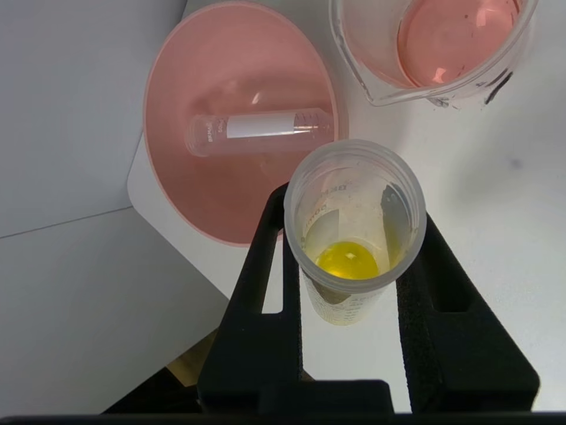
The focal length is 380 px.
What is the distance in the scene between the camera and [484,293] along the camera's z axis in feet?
0.831

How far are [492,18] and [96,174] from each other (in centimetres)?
34.8

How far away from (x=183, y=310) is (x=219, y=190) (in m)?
0.464

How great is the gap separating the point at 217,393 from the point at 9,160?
311mm

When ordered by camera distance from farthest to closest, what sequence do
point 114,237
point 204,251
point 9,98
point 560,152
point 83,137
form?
point 114,237 → point 204,251 → point 83,137 → point 9,98 → point 560,152

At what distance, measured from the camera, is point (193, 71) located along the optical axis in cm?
27.8

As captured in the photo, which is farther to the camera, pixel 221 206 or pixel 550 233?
pixel 221 206

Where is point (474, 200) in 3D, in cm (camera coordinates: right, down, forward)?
(12.8, -0.8, 24.4)

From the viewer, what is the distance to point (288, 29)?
21.3cm

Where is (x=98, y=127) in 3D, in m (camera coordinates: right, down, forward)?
(-0.160, -0.074, 0.342)

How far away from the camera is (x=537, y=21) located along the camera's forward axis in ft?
0.677

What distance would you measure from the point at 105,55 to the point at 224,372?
30.7cm

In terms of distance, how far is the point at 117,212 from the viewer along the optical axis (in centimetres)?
42.7

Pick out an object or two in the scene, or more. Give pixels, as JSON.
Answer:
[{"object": "empty clear tube", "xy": [259, 126]}]

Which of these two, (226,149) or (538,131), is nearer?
(538,131)

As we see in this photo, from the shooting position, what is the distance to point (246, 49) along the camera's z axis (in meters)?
0.269

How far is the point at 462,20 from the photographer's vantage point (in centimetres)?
22.3

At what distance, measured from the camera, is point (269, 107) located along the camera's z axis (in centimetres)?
29.8
